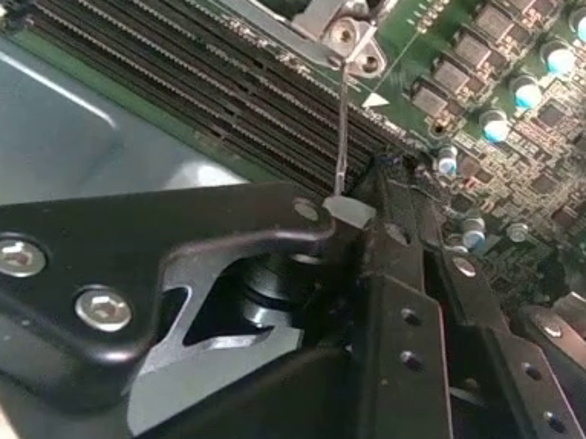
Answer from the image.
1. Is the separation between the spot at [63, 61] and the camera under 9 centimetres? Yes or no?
no
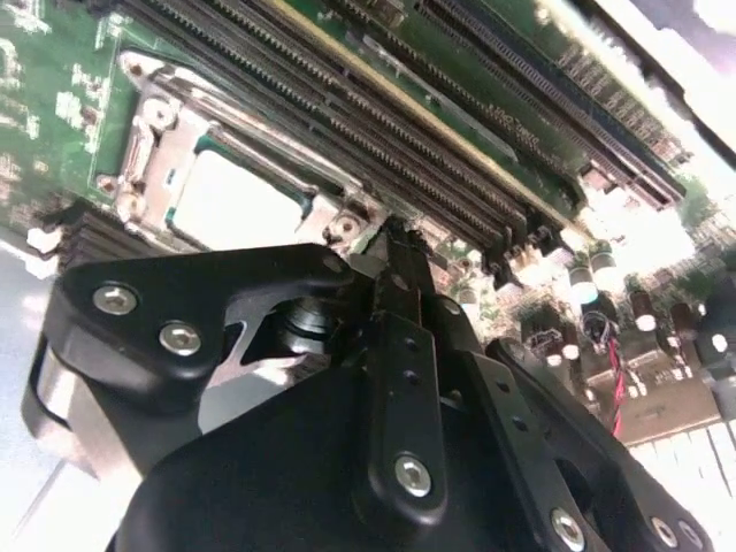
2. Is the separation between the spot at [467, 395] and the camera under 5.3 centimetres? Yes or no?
no
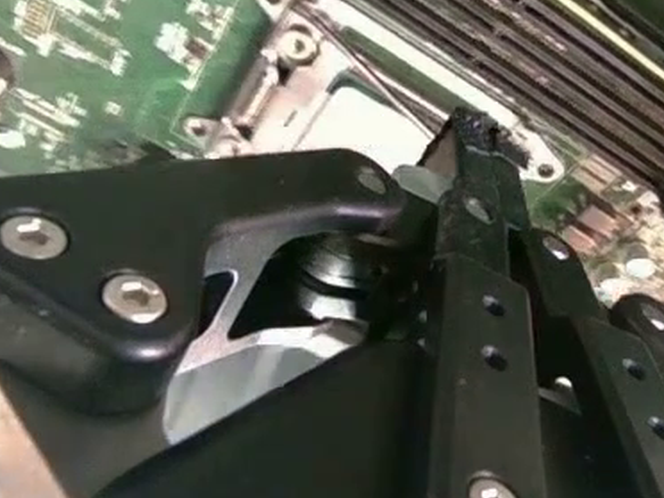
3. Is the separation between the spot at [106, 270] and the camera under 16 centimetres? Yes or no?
yes
